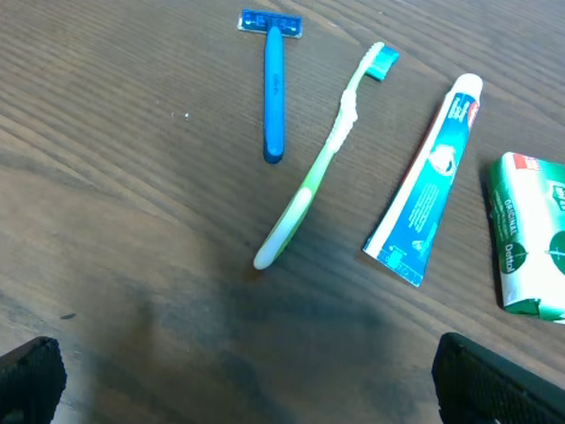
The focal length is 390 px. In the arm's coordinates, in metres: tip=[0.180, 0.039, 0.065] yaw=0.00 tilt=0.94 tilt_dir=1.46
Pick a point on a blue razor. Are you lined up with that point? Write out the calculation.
Blue razor: at (262, 22)
Where the gripper would land if lowered straight down: (206, 381)
Offset right in the picture ≈ 0.025 m
Offset up in the picture ≈ 0.218 m
Picture right, in the arm's axes = (cos(yaw), sin(yaw)) = (cos(0.00), sin(0.00)) = (1.000, 0.000)
Picture up, in the arm's axes = (-sin(yaw), cos(yaw)) = (0.000, 1.000)
Move = offset right × picture right + offset up × picture up = 0.025 × (1.000, 0.000) + 0.218 × (0.000, 1.000) = (0.025, 0.218) m
New position = tip + move = (0.180, 0.039) + (0.025, 0.218) = (0.205, 0.257) m
Length of the move = √(0.025² + 0.218²) = 0.219 m
Lined up (within 0.02 m)? 0.219 ≥ 0.02, so no
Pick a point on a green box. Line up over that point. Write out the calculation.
Green box: at (555, 233)
Where the gripper would land if lowered straight down: (206, 381)
Offset right in the picture ≈ 0.165 m
Offset up in the picture ≈ 0.068 m
Picture right, in the arm's axes = (cos(yaw), sin(yaw)) = (cos(0.00), sin(0.00)) = (1.000, 0.000)
Picture up, in the arm's axes = (-sin(yaw), cos(yaw)) = (0.000, 1.000)
Move = offset right × picture right + offset up × picture up = 0.165 × (1.000, 0.000) + 0.068 × (0.000, 1.000) = (0.165, 0.068) m
New position = tip + move = (0.180, 0.039) + (0.165, 0.068) = (0.345, 0.107) m
Length of the move = √(0.165² + 0.068²) = 0.178 m
Lined up before the move (within 0.02 m)? 0.178 ≥ 0.02, so no
